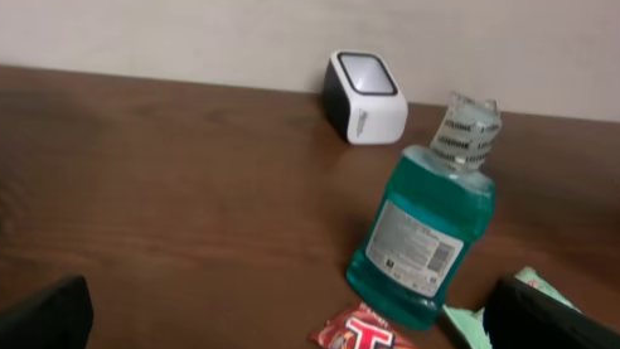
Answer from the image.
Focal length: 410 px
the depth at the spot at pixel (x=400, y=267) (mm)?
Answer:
roughly 303 millimeters
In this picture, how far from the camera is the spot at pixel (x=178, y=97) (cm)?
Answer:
roughly 54.8 centimeters
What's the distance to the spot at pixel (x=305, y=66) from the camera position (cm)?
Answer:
roughly 62.6 centimeters
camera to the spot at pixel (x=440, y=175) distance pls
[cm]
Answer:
roughly 26.2 centimeters
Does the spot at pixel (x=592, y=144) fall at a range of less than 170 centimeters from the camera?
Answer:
yes
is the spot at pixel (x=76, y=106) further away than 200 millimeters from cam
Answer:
yes
